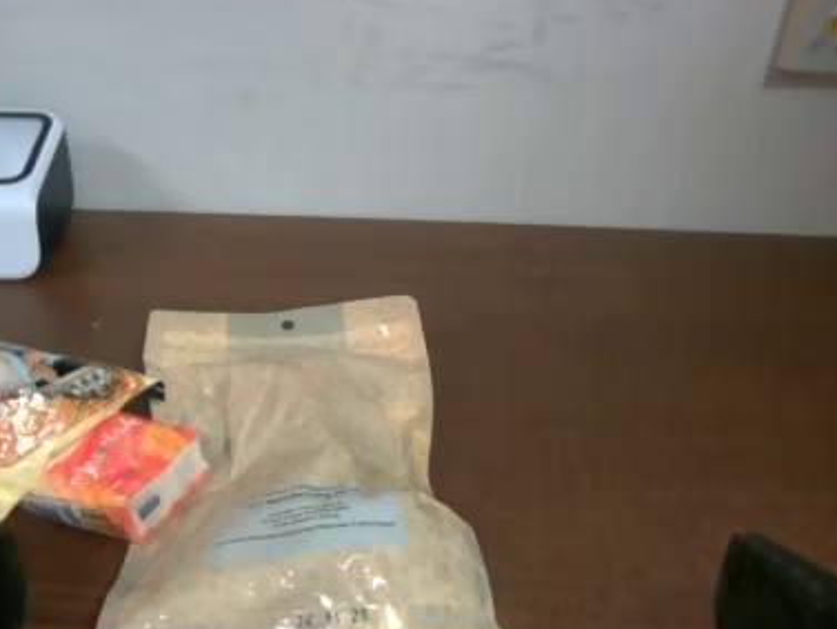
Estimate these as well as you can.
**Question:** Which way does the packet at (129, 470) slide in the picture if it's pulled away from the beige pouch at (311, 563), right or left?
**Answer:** left

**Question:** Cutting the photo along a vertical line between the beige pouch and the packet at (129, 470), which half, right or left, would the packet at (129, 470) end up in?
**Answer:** left

